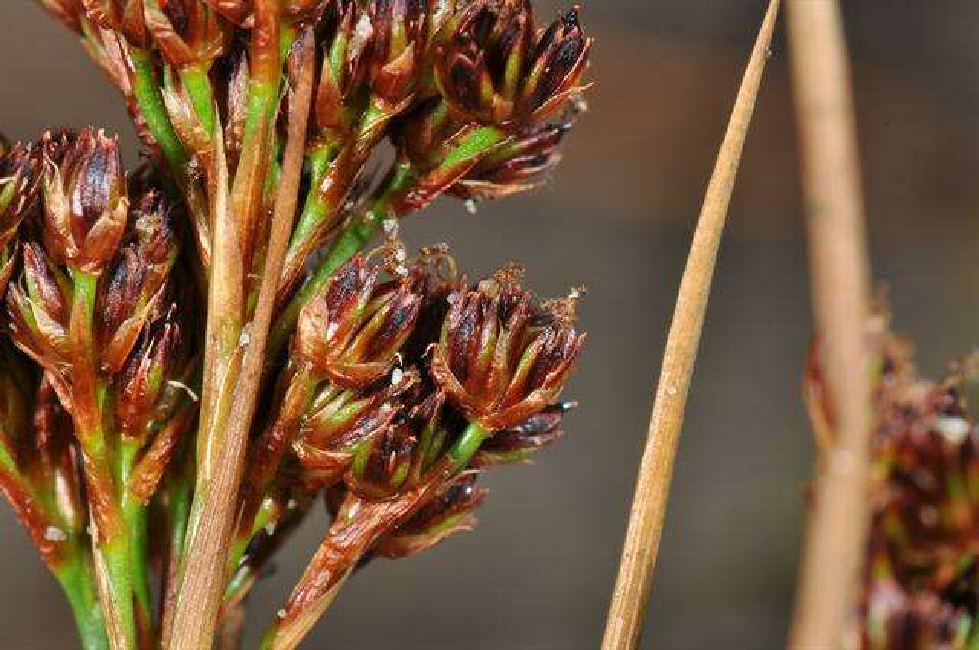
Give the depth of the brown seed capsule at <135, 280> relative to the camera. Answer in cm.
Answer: Around 4.5 cm.
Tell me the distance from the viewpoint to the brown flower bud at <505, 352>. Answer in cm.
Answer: Around 4.7 cm.
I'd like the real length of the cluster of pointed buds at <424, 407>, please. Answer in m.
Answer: Around 0.010 m.
